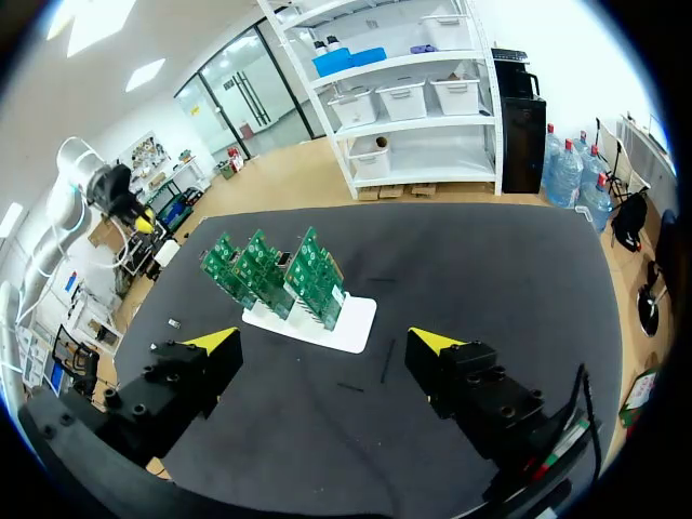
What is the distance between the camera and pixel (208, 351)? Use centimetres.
6.8 centimetres.
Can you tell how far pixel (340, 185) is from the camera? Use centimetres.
202.3 centimetres.
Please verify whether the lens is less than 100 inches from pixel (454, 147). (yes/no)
Yes.
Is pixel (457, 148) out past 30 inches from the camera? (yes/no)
Yes.
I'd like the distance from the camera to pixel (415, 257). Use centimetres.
33.2 centimetres.
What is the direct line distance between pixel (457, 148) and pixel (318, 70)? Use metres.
1.205 metres.
